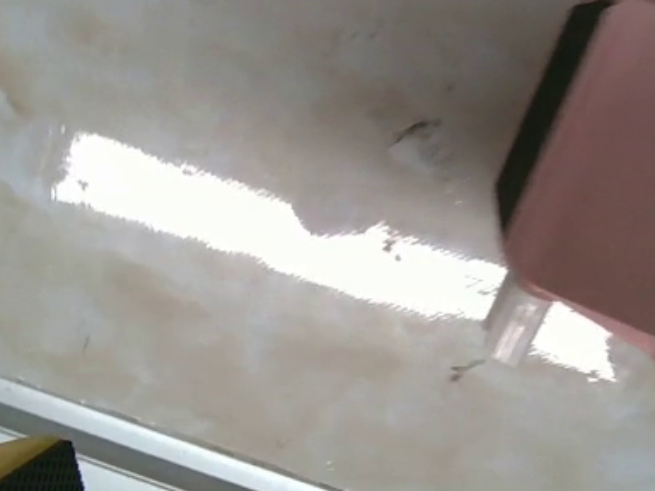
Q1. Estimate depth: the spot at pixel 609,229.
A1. approximately 107mm

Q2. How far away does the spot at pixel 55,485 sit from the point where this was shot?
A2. approximately 94mm

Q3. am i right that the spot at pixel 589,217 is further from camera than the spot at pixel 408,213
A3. no

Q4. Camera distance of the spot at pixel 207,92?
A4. approximately 169mm

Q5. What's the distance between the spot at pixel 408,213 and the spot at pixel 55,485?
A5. approximately 100mm

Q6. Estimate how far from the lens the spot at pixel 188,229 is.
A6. approximately 181mm

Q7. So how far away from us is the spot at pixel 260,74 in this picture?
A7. approximately 165mm

